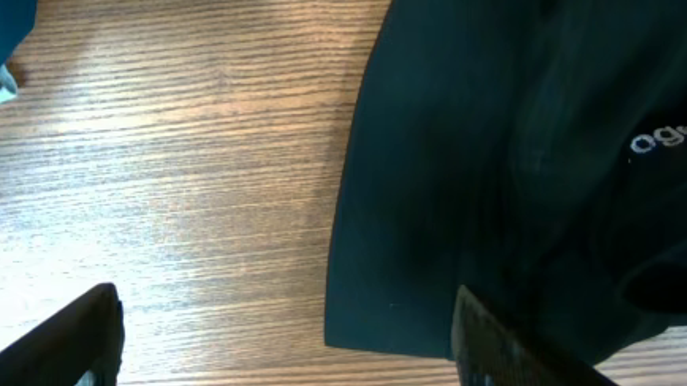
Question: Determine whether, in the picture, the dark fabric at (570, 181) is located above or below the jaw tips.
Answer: above

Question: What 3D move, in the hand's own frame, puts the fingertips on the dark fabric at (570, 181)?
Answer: right by 11.3 centimeters, then down by 3.8 centimeters, then forward by 10.6 centimeters

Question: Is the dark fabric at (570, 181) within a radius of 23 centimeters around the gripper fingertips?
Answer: yes

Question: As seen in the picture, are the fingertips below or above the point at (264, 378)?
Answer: above

